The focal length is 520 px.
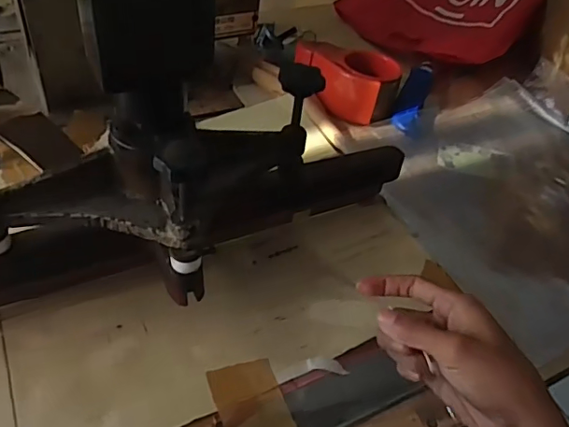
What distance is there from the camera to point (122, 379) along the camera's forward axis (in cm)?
38.5

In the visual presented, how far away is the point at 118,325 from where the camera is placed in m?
0.41

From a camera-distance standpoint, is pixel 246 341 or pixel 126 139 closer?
pixel 126 139

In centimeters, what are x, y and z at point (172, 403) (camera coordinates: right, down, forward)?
(-8.0, 13.4, 37.5)

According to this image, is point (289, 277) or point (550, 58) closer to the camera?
point (289, 277)

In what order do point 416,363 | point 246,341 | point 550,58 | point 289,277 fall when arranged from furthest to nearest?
1. point 550,58
2. point 289,277
3. point 246,341
4. point 416,363

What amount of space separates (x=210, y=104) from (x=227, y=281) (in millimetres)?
299

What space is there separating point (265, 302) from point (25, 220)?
19.5 centimetres

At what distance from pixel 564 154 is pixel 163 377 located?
0.56m

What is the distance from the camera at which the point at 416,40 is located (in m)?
0.78

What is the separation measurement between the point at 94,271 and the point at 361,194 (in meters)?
0.27

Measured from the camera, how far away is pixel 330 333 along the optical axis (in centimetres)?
42.0

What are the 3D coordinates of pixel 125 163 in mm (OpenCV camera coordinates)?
(-111, -35, 362)

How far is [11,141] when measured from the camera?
1.342 feet

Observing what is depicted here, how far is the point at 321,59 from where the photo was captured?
25.74 inches

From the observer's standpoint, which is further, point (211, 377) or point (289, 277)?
point (289, 277)

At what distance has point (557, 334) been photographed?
1.526 feet

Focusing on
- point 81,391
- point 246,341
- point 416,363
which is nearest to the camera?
point 416,363

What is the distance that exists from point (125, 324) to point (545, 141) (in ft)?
1.85

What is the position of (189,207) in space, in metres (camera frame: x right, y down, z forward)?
(-0.064, -0.004, 0.345)

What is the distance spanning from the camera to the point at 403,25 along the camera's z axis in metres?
0.80

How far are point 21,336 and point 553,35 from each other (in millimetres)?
747

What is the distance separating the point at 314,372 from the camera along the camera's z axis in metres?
0.40
